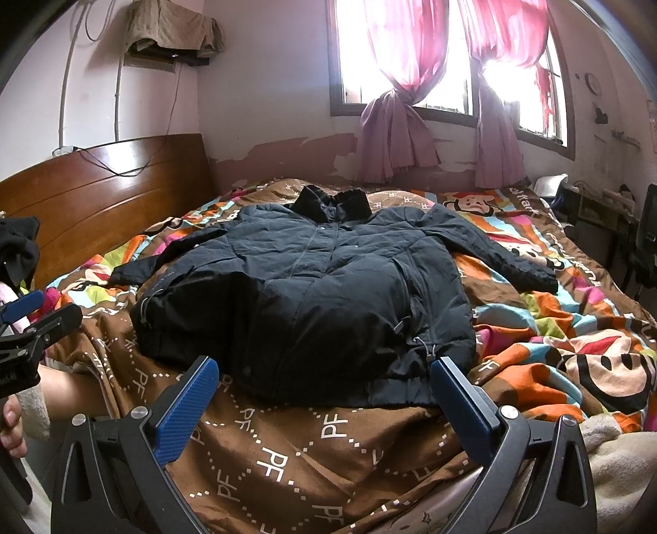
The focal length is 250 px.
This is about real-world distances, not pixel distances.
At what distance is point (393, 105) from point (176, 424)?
1533 millimetres

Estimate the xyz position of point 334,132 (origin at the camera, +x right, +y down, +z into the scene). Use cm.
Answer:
(5.2, -90.0, 128.0)

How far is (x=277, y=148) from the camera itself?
1380 mm

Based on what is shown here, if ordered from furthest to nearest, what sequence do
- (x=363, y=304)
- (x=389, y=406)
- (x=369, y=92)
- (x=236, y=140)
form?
(x=236, y=140) → (x=369, y=92) → (x=363, y=304) → (x=389, y=406)

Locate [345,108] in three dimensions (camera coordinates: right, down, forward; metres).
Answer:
(0.120, -1.025, 1.195)

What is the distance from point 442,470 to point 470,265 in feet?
1.319

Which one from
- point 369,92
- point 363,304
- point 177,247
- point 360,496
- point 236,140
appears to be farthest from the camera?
point 236,140

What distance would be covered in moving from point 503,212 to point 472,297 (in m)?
0.949

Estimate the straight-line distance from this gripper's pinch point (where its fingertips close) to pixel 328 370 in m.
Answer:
0.153

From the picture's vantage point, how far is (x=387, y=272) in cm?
36.2

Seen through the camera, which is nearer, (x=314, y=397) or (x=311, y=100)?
(x=314, y=397)

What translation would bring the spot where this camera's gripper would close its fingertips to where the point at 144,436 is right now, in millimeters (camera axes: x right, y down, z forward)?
(-55, 9, -78)

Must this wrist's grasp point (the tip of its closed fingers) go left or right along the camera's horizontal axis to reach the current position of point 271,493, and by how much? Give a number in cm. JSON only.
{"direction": "left", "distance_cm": 4.6}

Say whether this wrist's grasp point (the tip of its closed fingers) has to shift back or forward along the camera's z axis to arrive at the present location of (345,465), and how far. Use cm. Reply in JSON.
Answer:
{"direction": "forward", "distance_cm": 4.8}

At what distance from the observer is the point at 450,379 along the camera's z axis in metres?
0.087

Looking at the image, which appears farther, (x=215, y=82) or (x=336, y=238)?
(x=215, y=82)

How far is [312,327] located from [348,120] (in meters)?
1.390

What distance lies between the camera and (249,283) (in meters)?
0.318

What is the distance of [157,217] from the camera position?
1037 millimetres

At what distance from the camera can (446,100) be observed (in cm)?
110.3

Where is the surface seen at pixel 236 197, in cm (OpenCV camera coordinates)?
(-44.2, -43.9, 114.4)

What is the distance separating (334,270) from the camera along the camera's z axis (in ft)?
1.426

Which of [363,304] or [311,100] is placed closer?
[363,304]

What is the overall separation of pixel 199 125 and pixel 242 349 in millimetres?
1741

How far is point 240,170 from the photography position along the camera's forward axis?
1.478 metres

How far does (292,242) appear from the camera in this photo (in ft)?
1.827

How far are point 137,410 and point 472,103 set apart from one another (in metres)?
1.771
